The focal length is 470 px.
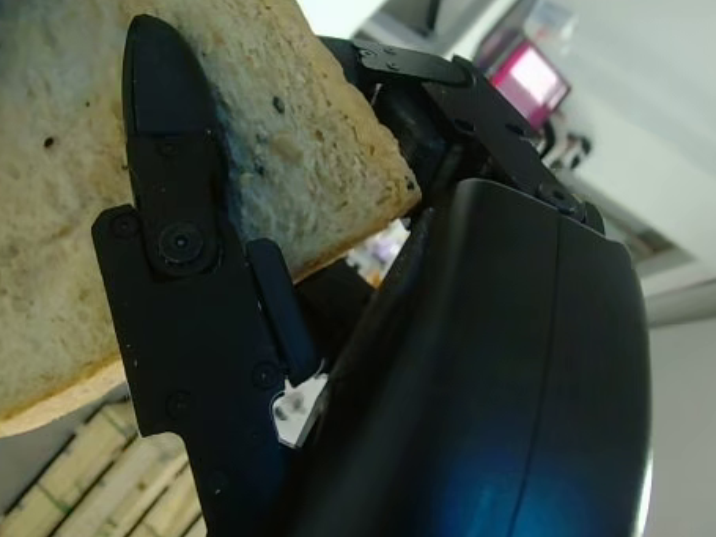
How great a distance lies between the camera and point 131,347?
70mm

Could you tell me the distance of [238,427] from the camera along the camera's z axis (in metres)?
0.068

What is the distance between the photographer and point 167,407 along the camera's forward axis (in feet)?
0.222

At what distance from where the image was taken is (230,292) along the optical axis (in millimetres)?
74

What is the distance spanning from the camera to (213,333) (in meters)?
0.072

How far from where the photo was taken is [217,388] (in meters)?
0.069

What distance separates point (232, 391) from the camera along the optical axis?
70 mm
